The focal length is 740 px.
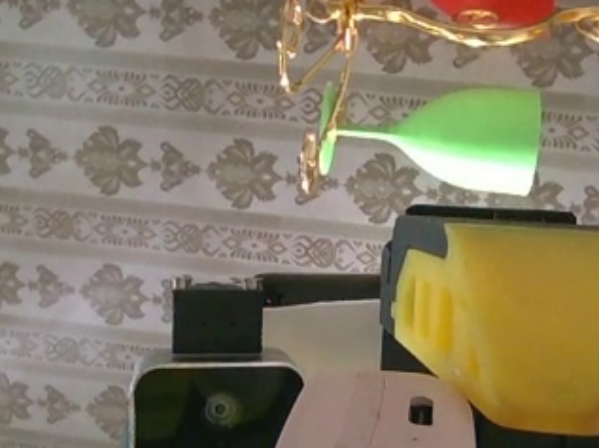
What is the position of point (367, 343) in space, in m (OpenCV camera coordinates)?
(0.018, 0.032, 0.194)

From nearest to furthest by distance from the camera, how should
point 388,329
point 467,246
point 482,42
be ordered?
point 467,246 → point 388,329 → point 482,42

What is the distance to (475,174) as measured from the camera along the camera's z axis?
1.913ft

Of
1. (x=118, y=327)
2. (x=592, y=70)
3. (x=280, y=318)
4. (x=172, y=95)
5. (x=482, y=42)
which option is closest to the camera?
(x=280, y=318)

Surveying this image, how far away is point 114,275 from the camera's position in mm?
784

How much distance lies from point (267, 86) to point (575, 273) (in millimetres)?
619

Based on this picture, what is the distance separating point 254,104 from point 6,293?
0.345m

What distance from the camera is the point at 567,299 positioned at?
0.103 metres

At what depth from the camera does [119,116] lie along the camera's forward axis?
29.13 inches

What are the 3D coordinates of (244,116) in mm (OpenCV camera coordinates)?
(-51, -100, 718)

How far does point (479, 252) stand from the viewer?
0.114 metres

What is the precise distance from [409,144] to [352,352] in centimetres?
42.0

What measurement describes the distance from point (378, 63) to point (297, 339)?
52.6cm

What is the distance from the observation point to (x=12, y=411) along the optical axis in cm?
85.2

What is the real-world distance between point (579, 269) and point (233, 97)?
0.629 m

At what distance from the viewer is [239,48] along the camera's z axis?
703 millimetres

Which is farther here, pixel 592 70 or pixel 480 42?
pixel 592 70

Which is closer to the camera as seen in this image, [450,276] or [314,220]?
[450,276]

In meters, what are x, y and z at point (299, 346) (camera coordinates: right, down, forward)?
(0.000, 0.032, 0.192)

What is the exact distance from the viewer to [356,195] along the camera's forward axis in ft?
2.352

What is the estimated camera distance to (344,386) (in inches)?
4.06

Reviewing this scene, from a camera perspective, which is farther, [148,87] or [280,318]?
[148,87]

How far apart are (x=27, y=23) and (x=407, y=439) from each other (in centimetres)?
72.9
